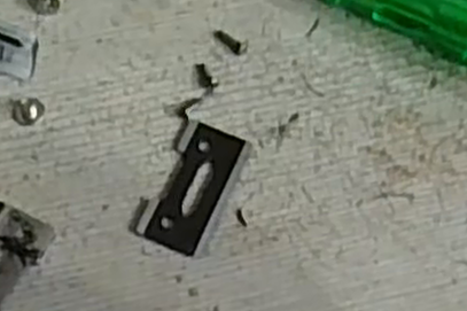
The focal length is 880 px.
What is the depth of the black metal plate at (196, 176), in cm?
26.2
